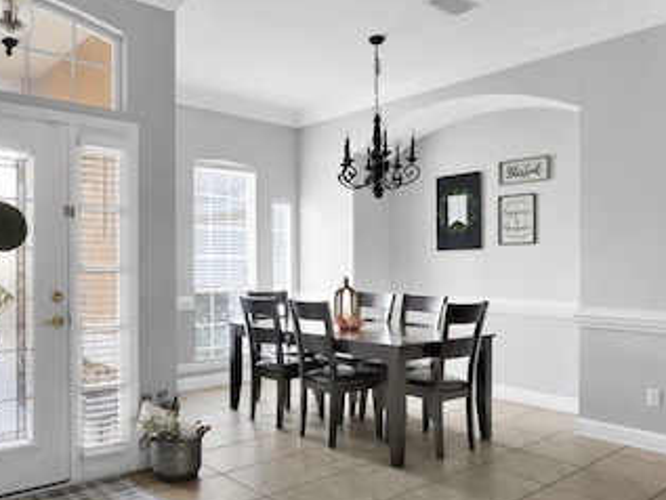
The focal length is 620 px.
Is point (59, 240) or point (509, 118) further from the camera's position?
point (509, 118)

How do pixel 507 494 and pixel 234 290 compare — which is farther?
pixel 234 290

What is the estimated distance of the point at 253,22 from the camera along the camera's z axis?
439 cm

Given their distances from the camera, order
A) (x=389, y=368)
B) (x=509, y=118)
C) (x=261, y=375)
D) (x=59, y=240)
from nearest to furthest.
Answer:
(x=59, y=240)
(x=389, y=368)
(x=261, y=375)
(x=509, y=118)

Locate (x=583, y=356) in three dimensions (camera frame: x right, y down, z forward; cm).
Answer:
(176, 76, 455)

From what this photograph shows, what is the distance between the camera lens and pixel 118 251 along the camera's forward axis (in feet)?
11.6

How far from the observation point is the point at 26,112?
314 cm

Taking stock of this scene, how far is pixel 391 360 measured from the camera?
12.6 feet

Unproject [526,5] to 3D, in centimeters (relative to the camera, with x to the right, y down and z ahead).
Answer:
(126, -162, 422)

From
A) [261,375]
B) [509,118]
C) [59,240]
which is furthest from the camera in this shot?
[509,118]

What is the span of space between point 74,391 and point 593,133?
12.6ft

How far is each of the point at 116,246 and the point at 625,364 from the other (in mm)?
3429

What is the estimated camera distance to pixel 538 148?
557cm

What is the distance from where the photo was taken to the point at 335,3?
4.10 m

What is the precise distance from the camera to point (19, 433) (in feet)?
10.2

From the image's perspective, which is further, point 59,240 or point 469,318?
point 469,318

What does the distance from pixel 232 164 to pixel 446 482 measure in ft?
12.9

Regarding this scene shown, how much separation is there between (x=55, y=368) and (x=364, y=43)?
10.7 feet

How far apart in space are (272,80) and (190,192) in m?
1.32

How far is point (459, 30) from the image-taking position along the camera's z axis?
15.1 feet

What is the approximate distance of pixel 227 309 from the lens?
20.8 feet

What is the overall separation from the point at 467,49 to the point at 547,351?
2.62m

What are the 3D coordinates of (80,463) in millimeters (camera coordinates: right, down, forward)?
(-1416, 1192, 3338)
